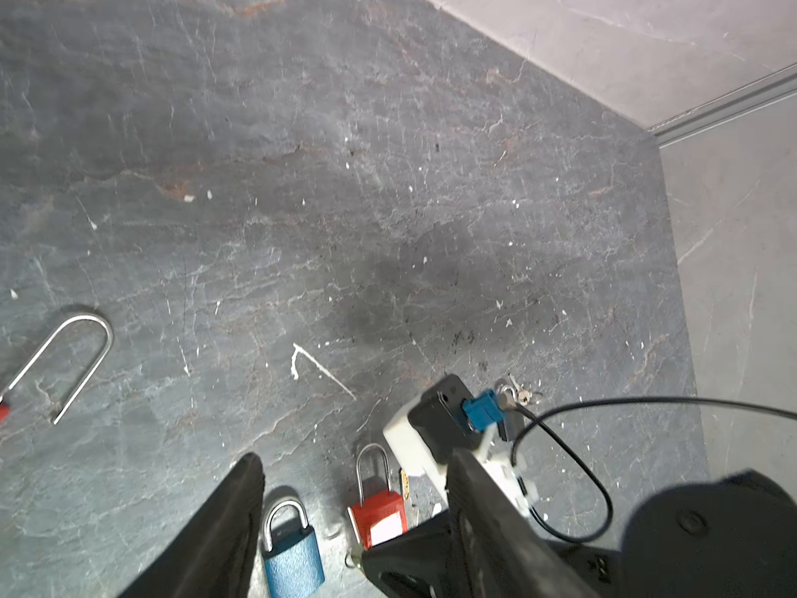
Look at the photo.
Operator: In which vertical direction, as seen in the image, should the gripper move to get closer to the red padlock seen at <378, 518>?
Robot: down
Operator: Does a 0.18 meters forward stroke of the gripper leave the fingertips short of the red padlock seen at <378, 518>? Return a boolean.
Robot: False
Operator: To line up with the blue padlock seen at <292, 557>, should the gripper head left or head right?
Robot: left
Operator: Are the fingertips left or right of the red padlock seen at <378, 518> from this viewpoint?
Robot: left
